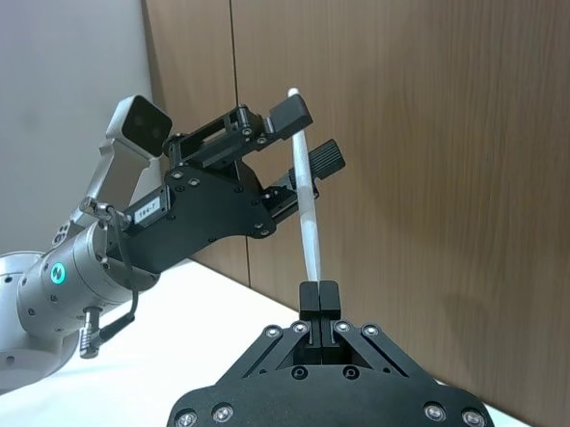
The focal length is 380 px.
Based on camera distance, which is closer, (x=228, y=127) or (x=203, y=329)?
(x=228, y=127)

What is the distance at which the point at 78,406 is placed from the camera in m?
0.46

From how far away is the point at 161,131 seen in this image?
12.74 inches

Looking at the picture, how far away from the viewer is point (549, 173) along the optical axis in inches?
12.78

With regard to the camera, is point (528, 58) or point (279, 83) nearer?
point (528, 58)

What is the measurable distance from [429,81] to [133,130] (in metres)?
0.30

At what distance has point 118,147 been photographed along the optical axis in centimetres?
29.8

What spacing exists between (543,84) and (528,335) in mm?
238

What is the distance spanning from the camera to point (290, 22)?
1.727 ft

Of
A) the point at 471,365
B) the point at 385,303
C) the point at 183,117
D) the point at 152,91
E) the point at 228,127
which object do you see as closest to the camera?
the point at 228,127

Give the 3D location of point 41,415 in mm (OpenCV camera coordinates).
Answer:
(-282, 235, 446)

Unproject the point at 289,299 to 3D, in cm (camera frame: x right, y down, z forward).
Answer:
(0.8, 14.7, 65.2)

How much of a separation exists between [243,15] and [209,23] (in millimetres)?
102

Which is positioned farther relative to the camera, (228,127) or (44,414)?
(44,414)

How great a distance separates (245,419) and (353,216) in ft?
1.42

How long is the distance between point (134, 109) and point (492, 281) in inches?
14.79

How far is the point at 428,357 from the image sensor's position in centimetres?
46.1

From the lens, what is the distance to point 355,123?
476 millimetres

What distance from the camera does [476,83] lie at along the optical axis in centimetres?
35.6

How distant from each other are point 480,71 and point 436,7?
0.272ft

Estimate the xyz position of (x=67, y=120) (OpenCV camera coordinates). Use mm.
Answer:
(-462, -199, 808)

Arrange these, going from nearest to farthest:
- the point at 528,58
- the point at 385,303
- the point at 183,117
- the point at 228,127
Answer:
the point at 228,127, the point at 528,58, the point at 385,303, the point at 183,117

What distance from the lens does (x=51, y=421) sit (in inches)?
17.16
